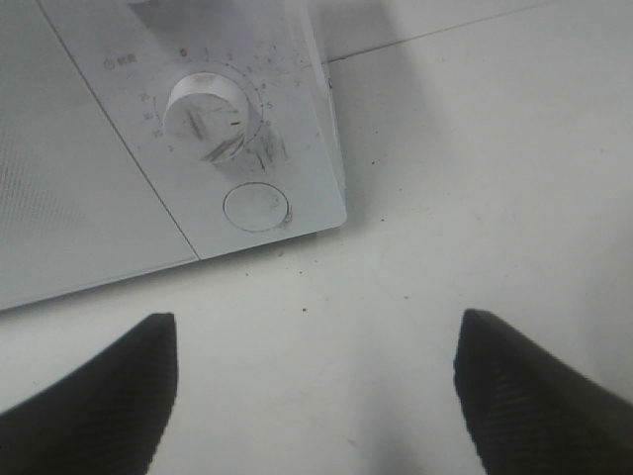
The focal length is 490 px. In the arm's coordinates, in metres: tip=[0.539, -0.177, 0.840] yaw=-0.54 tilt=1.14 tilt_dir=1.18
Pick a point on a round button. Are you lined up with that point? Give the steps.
Round button: pixel (255, 207)
Going straight down, the gripper lands: below the picture
Gap right in the picture ≈ -0.056 m
Gap up in the picture ≈ 0.131 m
Picture right, in the arm's axes = (cos(yaw), sin(yaw)) = (cos(-0.54), sin(-0.54)) = (0.858, -0.514)
Picture up, in the arm's axes = (-sin(yaw), cos(yaw)) = (0.514, 0.858)
Move = gap right · picture right + gap up · picture up = -0.056 · (0.858, -0.514) + 0.131 · (0.514, 0.858) = (0.019, 0.141) m
Target = tip + move = (0.539, -0.177) + (0.019, 0.141) = (0.558, -0.036) m
Length of the move = √(0.019² + 0.141²) = 0.142 m
Lined up (within 0.02 m)? 0.142 ≥ 0.02, so no
